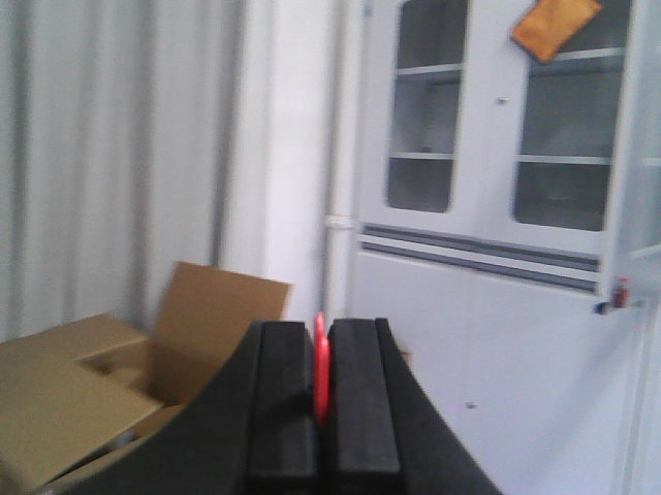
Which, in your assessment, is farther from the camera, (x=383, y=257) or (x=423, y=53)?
(x=383, y=257)

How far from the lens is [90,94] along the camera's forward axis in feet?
4.399

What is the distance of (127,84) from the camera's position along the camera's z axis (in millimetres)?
1396

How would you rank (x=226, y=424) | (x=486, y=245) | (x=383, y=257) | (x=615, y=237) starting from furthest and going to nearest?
(x=383, y=257) → (x=486, y=245) → (x=615, y=237) → (x=226, y=424)

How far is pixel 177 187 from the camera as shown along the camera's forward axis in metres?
1.510

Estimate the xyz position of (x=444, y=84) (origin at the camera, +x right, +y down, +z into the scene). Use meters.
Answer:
(0.377, -0.421, 1.507)

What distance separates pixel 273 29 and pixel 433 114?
581 mm

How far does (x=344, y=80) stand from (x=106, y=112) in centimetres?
78.0

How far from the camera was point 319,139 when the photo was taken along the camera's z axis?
183.0 centimetres

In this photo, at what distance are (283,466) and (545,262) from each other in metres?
1.414

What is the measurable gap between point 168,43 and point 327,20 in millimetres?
607

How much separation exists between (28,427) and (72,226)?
2.031 feet

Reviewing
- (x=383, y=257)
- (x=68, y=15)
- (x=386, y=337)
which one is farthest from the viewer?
(x=383, y=257)

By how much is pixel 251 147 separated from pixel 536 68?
0.864 m

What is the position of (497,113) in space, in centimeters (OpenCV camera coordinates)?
(49.3, -30.8, 139.8)

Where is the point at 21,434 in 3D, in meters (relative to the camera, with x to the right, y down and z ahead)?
(-0.497, 0.351, 0.863)

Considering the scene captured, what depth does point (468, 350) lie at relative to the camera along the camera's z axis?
1497 mm

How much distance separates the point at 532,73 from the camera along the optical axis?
1.336 metres

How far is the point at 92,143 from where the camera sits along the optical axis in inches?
53.70

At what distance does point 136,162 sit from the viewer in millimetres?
1453

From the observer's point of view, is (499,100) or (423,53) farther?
(423,53)

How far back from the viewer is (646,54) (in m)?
0.854

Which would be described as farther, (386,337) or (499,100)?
(499,100)
